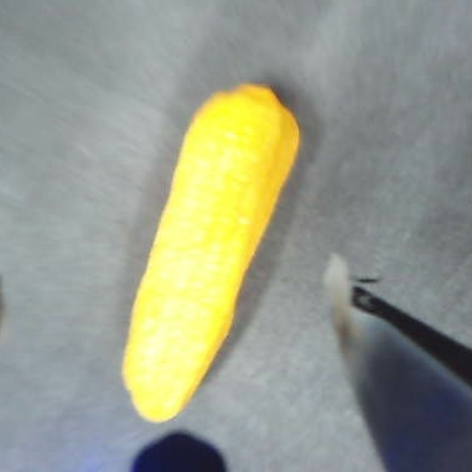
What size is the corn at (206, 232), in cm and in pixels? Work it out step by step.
Physical size ≈ 13.3 cm
Opposite edges: (138, 410), (263, 87)
Apparent size = √((263 − 138)² + (410 − 87)²) = 346 px
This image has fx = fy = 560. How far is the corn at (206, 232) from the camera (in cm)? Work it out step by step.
Depth = focal length × physical size / apparent size = 560 × 13.3 / 346 = 21.5 cm
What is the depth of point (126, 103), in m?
0.252
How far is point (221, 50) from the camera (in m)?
0.247
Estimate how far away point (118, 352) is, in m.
0.245
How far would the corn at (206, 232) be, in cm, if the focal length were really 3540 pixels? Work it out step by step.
Depth = focal length × physical size / apparent size = 3540 × 13.3 / 346 = 136.1 cm
